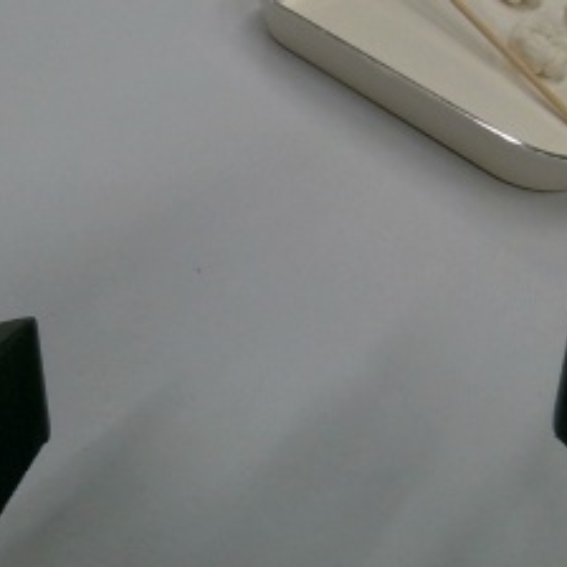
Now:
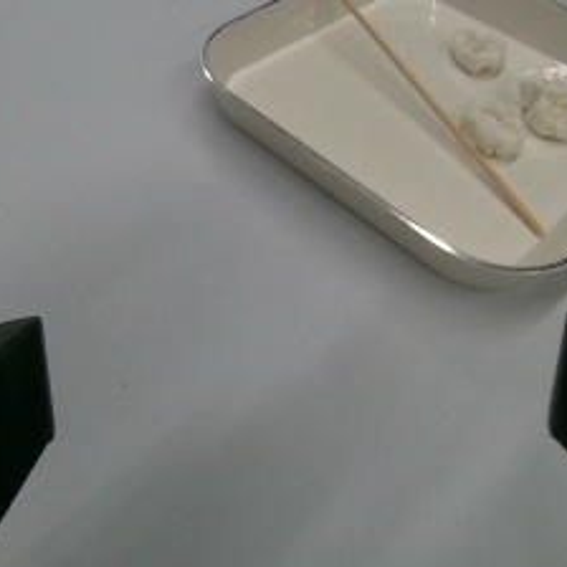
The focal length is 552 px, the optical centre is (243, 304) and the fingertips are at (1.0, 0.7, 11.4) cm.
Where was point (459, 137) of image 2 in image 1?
[508, 56]
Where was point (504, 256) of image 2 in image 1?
out of view
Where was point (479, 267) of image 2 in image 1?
[545, 157]
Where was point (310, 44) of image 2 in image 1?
out of view
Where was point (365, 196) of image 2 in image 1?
[428, 97]
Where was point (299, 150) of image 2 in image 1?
[359, 58]
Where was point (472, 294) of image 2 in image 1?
[535, 197]
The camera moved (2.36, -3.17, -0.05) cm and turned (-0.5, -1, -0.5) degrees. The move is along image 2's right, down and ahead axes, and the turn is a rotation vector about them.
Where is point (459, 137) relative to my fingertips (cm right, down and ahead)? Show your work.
Match in image 1: (508, 56)
Lens distortion: small
With the camera's turn undone = (508, 56) rotated by (0.5, 1, 0.5) degrees = (523, 50)
Shift in y = 50 - 137 = -87 px
Pixels from centre = 50 - 304 = -254 px
Depth = (focal length × move down - pixels from centre × move ahead) / shift = (552 × (-3.17) - (-254) × (-0.05)) / (-87) = (-1749.84 - 12.7) / (-87) = -1762.54 / (-87) = 20.3 cm
Right of the camera = (x - centre x) × depth / focal length = (459 - 243) × 20.3 / 552 = 7.9 cm
Down from the camera = (y - centre y) × depth / focal length = (137 - 304) × 20.3 / 552 = -6.1 cm
From the fingertips = (right, down, depth) - fingertips = (7.9, -6.1, 20.3) - (1.0, 0.7, 11.4) = (6.9, -6.8, 8.9) cm
Between the fingers? no
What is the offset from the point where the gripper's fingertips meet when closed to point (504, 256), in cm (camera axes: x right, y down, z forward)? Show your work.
Match in image 1: out of view, so can't triangulate
Depth ≈ 17.6 cm
Right of the camera = (x - centre x) × depth / focal length = (504 - 243) × 17.6 / 552 = 8.3 cm
Down from the camera = (y - centre y) × depth / focal length = (256 - 304) × 17.6 / 552 = -1.5 cm
From the fingertips = (right, down, depth) - fingertips = (8.3, -1.5, 17.6) - (1.0, 0.7, 11.4) = (7.3, -2.2, 6.2) cm
Between the fingers? no
